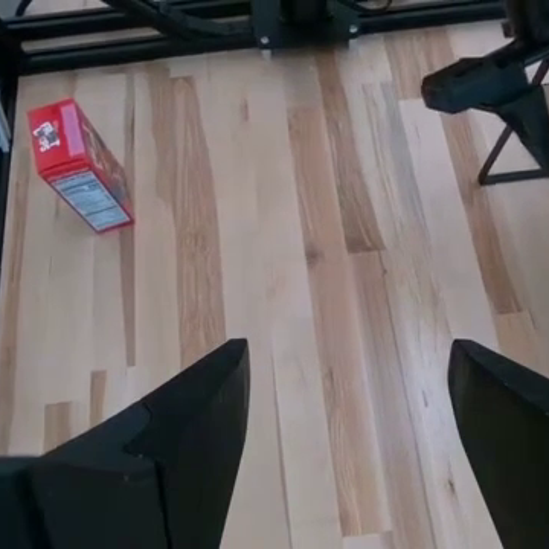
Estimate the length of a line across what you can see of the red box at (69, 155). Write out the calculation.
Real size ≈ 13.6 cm
Opposite edges: (36, 108), (120, 227)
Apparent size = √((120 - 36)² + (227 - 108)²) = 146 px
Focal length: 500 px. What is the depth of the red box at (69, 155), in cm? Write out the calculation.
Depth = focal length · real size / apparent size = 500 · 13.6 / 146 = 46.6 cm
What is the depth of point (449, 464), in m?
0.444
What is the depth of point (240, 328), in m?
0.492
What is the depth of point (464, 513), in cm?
42.9
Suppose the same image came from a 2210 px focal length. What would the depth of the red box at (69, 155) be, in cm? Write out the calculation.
Depth = focal length · real size / apparent size = 2210 · 13.6 / 146 = 205.9 cm
